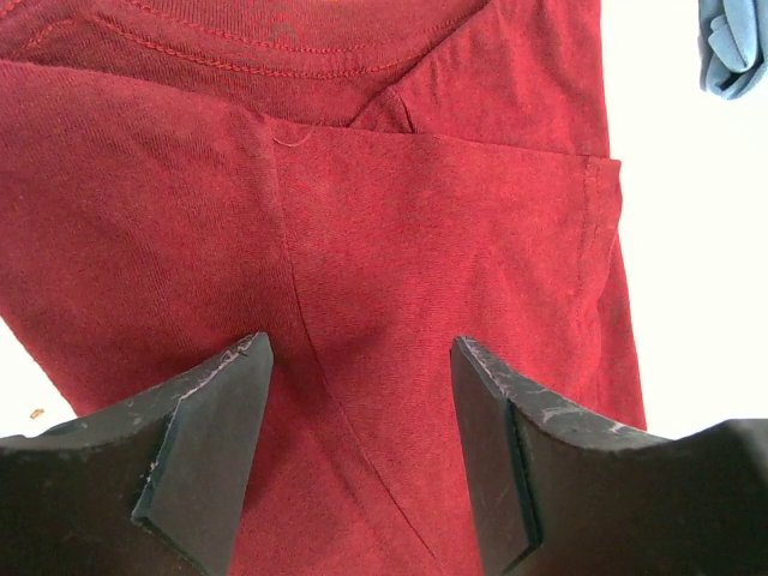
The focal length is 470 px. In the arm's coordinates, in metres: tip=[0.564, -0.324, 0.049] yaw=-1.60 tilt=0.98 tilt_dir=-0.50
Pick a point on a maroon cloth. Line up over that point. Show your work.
Maroon cloth: at (372, 180)
Going straight down, the gripper lands at: (334, 339)
Error right in the picture ≈ 0.013 m
Error up in the picture ≈ 0.054 m
Picture right, in the arm's axes = (cos(yaw), sin(yaw)) = (cos(-1.60), sin(-1.60)) = (-0.029, -1.000)
Picture up, in the arm's axes = (-sin(yaw), cos(yaw)) = (1.000, -0.029)
Move = error right * picture right + error up * picture up = 0.013 * (-0.029, -1.000) + 0.054 * (1.000, -0.029) = (0.054, -0.015) m
Goal = tip + move = (0.564, -0.324) + (0.054, -0.015) = (0.618, -0.339) m
Distance to move = sqrt(0.054^2 + (-0.015)^2) = 0.056 m
Lined up to begin with (within 0.02 m)? 0.056 >= 0.02, so no
